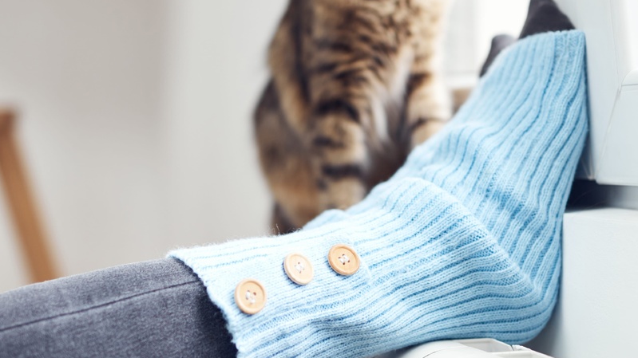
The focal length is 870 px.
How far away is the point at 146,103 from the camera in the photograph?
1.82 metres

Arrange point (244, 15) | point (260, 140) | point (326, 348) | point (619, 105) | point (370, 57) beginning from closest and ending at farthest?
1. point (326, 348)
2. point (619, 105)
3. point (370, 57)
4. point (260, 140)
5. point (244, 15)

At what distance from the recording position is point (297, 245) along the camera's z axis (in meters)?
0.51

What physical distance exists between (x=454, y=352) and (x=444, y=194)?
11 cm

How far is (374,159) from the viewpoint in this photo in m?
0.90

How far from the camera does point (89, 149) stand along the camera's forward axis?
1799 millimetres

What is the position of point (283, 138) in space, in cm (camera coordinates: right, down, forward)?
(-4, -5, 103)

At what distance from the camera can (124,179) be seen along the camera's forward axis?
182 centimetres

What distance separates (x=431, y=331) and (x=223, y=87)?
3.35 feet

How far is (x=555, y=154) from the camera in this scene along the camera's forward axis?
0.60 m

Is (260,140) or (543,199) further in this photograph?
(260,140)

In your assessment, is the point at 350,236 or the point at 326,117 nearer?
the point at 350,236

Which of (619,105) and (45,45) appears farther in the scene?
(45,45)

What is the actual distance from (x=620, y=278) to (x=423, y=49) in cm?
41

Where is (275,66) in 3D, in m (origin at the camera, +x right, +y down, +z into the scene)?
(-0.05, -0.13, 1.03)

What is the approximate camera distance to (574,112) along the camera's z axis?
61 centimetres

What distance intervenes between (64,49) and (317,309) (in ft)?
4.66

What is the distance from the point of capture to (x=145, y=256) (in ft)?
6.03

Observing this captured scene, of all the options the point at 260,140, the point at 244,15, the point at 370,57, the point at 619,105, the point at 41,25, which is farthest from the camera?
the point at 41,25

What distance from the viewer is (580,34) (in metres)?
0.62

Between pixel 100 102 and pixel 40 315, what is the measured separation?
1.41 metres

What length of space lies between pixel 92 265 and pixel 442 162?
1358 mm

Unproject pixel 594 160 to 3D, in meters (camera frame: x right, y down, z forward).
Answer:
(0.19, -0.01, 0.61)
